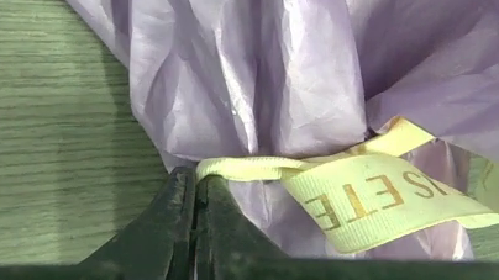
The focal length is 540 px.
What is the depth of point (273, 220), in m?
0.149
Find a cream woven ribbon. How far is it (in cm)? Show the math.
Position in the image: (369, 199)
Edge pixels: (354, 147), (374, 246)
Apparent span = sqrt((374 - 354)**2 + (246 - 147)**2) = 101 px
True span ~ 2.7 cm
Depth = focal length * true span / apparent span = 540 * 2.7 / 101 = 14.4 cm
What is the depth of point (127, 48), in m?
0.163
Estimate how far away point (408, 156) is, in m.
0.157
